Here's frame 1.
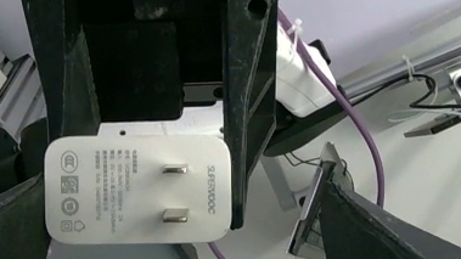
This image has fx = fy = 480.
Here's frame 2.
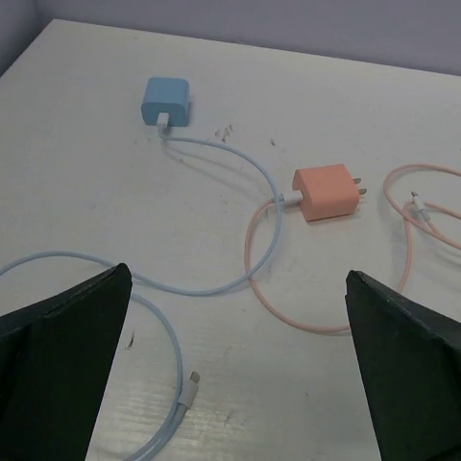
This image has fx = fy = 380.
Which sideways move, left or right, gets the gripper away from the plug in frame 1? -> Right.
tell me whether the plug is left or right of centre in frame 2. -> Right.
